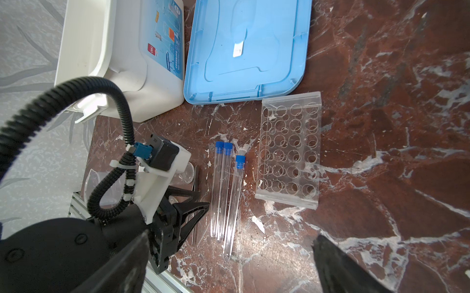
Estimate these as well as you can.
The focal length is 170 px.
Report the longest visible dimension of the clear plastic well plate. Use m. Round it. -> around 0.13 metres
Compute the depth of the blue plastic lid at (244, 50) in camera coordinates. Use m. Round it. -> around 0.31 metres
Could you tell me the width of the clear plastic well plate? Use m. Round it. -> around 0.09 metres
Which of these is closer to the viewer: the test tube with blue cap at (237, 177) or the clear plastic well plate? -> the clear plastic well plate
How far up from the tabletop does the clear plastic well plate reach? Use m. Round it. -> around 0.03 metres
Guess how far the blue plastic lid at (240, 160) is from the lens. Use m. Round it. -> around 0.28 metres
